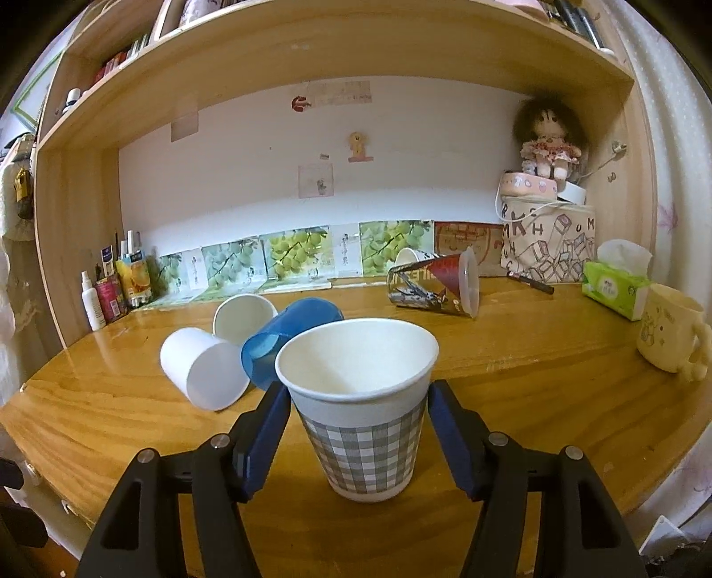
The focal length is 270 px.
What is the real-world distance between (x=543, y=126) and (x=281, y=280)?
2.082 ft

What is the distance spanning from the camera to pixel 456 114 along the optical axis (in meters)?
0.427

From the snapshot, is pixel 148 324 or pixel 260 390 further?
pixel 148 324

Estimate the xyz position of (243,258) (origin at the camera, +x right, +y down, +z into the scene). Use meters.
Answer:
(-0.247, -0.117, 0.540)

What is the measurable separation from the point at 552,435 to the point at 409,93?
59.0cm

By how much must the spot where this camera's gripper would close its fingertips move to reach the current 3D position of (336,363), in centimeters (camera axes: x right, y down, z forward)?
(-1.2, -1.2, 0.1)

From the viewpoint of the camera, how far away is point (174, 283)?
1.821 ft

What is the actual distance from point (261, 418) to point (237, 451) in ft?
0.062

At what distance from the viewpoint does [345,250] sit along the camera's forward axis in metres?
0.539

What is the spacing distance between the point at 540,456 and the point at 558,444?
0.109 m

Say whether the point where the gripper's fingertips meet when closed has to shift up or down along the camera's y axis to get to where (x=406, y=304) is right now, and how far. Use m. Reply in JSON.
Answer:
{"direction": "up", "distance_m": 0.048}

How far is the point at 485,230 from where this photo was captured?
52.1cm

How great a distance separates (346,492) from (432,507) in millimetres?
47

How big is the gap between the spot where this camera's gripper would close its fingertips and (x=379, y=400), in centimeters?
4.4

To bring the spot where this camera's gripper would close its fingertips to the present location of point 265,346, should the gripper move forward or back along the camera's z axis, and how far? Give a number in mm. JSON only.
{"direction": "forward", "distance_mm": 69}

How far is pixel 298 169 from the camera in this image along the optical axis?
1.558ft

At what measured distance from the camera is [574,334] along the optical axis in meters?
0.256

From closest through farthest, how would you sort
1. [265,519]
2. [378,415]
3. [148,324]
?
1. [378,415]
2. [265,519]
3. [148,324]

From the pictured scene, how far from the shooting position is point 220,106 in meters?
0.405

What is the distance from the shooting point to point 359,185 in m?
0.490

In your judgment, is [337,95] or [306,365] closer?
[306,365]

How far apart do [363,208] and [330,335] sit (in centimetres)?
43.3

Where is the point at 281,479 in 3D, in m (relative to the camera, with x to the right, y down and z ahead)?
(-0.047, 0.099, 0.138)

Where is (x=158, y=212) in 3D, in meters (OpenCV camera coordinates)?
(-0.475, -0.239, 0.487)

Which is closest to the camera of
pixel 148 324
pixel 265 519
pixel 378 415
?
pixel 378 415

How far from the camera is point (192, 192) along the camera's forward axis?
47.8 centimetres

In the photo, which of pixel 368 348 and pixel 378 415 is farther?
pixel 368 348
